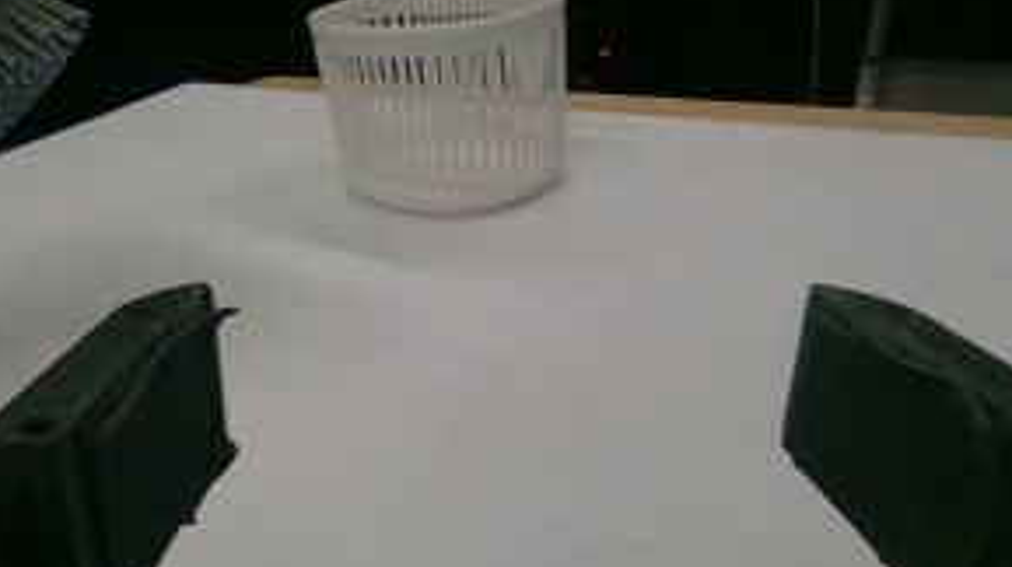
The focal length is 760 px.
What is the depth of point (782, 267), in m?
0.30
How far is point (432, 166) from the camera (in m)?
0.37
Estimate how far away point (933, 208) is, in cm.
32.7
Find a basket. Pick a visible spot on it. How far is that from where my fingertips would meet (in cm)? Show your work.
Where the fingertips would meet: at (503, 351), depth ≈ 11.2 cm
Basket: at (442, 68), depth ≈ 33.8 cm
Forward = object depth − fingertip depth = 33.8 − 11.2 = 22.6 cm
Right of the fingertips ≈ -0.9 cm
Down from the fingertips ≈ -11.3 cm
Straight-line distance = √(forward² + right² + down²) = √(22.6² + (-0.9)² + (-11.3)²) = 25.3 cm
